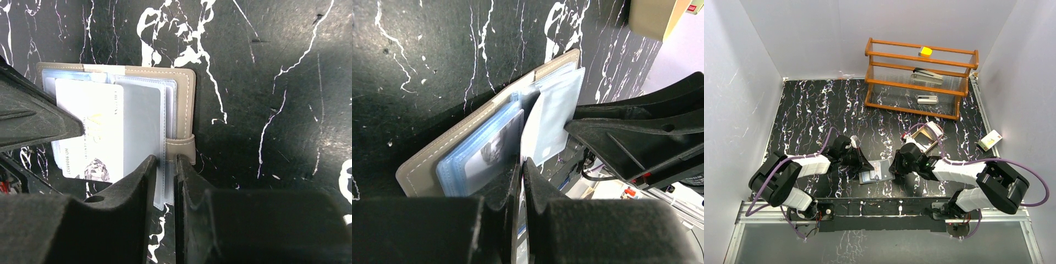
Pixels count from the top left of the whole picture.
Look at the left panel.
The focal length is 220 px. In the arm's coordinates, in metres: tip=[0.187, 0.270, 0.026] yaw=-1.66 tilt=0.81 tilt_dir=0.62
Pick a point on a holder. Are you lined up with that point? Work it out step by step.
Holder: pixel (181, 93)
Going straight down, the gripper lands at: (165, 157)
Offset right in the image ≈ 0.007 m
Offset up in the image ≈ 0.045 m
Image right, in the arm's axes = (cos(yaw), sin(yaw)) = (cos(-1.66), sin(-1.66)) = (-0.089, -0.996)
Image up, in the arm's axes = (-sin(yaw), cos(yaw)) = (0.996, -0.089)
Move = offset right · image right + offset up · image up = 0.007 · (-0.089, -0.996) + 0.045 · (0.996, -0.089) = (0.044, -0.011) m
Goal = tip + move = (0.187, 0.270) + (0.044, -0.011) = (0.231, 0.259) m
Length of the move = √(0.044² + (-0.011)²) = 0.045 m
Lined up (within 0.02 m)? 0.045 ≥ 0.02, so no
